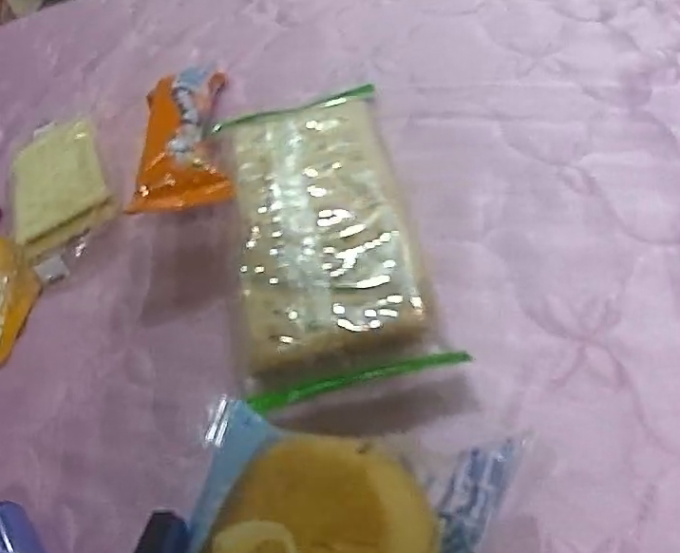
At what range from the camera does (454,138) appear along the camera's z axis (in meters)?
0.217

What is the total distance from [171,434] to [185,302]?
1.84 inches

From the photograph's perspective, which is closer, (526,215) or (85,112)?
(526,215)

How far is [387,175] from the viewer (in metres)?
0.196

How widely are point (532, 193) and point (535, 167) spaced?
0.013 meters

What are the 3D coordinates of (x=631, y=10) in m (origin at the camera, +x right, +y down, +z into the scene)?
(0.155, -0.149, 0.262)

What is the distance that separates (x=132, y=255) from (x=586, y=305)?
0.516ft

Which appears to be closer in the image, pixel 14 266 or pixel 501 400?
pixel 501 400

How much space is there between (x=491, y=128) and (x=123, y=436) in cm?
17.2

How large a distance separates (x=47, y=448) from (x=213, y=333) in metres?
0.067

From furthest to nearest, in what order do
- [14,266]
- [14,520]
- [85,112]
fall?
1. [85,112]
2. [14,266]
3. [14,520]

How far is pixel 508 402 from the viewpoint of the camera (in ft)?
0.504

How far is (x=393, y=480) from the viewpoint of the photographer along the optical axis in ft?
0.298

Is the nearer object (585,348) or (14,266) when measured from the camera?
(585,348)

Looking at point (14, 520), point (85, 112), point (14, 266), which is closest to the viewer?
point (14, 520)

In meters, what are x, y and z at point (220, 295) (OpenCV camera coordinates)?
(-0.039, 0.006, 0.189)

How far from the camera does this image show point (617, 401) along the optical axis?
14.8cm

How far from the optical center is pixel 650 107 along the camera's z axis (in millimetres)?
216

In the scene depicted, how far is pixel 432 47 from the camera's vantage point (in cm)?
25.5

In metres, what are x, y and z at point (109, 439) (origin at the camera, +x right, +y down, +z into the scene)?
(-0.071, 0.049, 0.164)

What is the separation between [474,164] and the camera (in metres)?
0.207

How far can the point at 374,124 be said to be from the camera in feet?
0.746
